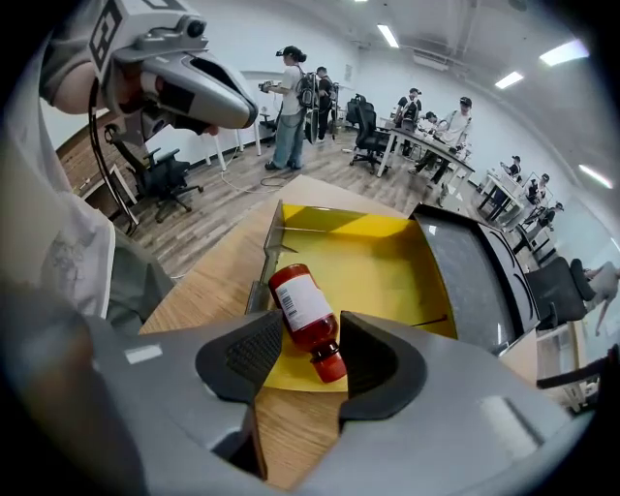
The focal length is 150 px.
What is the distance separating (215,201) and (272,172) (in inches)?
35.96

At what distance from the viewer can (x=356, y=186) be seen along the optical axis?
1917mm

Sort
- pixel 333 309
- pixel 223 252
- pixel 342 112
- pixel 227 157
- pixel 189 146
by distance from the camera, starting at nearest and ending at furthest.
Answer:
pixel 333 309 < pixel 223 252 < pixel 189 146 < pixel 227 157 < pixel 342 112

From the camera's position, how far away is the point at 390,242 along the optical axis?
219 mm

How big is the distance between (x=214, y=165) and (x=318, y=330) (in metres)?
3.050

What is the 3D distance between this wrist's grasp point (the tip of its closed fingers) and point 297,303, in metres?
0.011

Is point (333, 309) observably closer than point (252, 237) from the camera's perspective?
Yes

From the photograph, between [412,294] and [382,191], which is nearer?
[412,294]

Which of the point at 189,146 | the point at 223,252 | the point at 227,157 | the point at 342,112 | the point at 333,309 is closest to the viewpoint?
the point at 333,309

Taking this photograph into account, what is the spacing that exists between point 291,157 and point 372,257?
7.330ft

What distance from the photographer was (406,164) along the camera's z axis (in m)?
2.841

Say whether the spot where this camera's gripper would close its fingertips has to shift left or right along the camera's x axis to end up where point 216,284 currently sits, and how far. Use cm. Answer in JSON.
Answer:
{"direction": "left", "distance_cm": 11.6}

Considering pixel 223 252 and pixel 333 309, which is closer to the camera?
pixel 333 309

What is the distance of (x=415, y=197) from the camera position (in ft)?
6.287

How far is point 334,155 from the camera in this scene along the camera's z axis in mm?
2625

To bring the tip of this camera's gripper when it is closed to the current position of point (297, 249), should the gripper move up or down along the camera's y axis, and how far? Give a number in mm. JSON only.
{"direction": "up", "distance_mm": 44}

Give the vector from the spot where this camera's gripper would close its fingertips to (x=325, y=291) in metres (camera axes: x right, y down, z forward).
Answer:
(0.027, 0.006, 0.070)

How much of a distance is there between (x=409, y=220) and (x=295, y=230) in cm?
17.4

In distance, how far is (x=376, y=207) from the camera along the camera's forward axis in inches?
10.93

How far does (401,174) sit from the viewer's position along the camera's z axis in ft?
7.809

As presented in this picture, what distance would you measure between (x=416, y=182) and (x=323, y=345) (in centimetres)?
316.8

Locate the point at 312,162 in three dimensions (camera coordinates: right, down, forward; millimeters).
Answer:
(56, -1391, 2327)

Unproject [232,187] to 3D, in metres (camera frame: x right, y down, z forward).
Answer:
(-1.008, -0.730, 1.720)

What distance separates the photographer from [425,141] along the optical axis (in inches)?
53.95

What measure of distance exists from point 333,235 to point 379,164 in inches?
116.51

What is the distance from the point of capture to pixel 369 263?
0.653ft

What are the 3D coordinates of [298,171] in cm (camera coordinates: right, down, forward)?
(-15.4, -106.5, 205.7)
